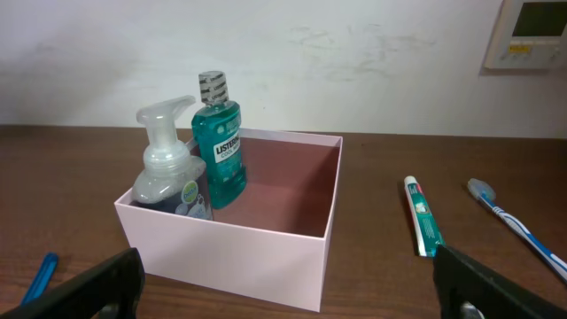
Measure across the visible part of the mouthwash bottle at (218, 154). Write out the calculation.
Real size ≈ 17.9 cm
Edges: (211, 71), (224, 207)
Size in the image = √((224 - 211)² + (207 - 71)²) = 137 px
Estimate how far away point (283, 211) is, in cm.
39.0
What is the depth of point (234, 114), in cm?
35.4
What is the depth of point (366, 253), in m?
0.322
